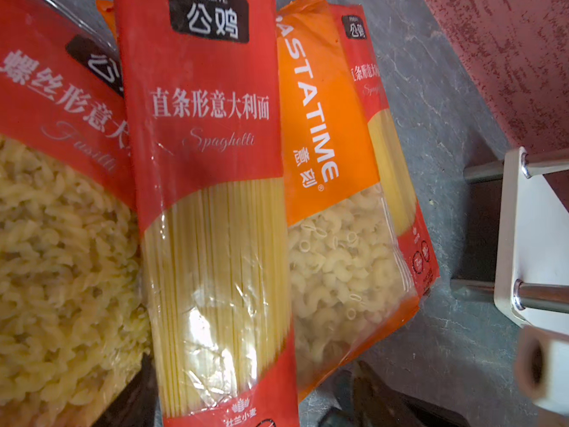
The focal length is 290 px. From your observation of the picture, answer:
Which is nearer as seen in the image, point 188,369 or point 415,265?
point 188,369

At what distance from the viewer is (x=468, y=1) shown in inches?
17.63

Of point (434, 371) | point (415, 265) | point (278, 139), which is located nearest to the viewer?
point (278, 139)

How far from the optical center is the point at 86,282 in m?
0.119

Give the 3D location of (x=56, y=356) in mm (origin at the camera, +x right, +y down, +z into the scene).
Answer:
(-94, 55, 109)

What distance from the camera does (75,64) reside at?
0.402 feet

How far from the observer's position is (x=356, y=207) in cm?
23.3

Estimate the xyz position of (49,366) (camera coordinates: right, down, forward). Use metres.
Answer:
(-0.095, 0.058, 0.107)

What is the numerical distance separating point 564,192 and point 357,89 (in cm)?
63.6

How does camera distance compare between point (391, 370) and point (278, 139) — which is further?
point (391, 370)

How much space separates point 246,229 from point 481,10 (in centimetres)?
51.4

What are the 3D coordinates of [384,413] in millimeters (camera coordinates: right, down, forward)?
(24, 46, 75)

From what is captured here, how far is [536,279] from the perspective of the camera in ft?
1.229

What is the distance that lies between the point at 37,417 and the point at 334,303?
180 mm

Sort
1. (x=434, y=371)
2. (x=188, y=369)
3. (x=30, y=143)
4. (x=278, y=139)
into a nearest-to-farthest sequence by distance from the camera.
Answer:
1. (x=30, y=143)
2. (x=188, y=369)
3. (x=278, y=139)
4. (x=434, y=371)

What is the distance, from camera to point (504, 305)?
33.4 cm

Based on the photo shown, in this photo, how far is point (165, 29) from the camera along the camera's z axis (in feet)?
0.403

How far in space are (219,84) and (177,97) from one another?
22 millimetres

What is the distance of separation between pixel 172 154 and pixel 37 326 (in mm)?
85

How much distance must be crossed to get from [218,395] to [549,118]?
2.189 feet

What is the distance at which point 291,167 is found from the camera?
20.5 centimetres

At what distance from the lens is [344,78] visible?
23.5cm

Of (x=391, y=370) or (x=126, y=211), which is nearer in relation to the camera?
(x=126, y=211)
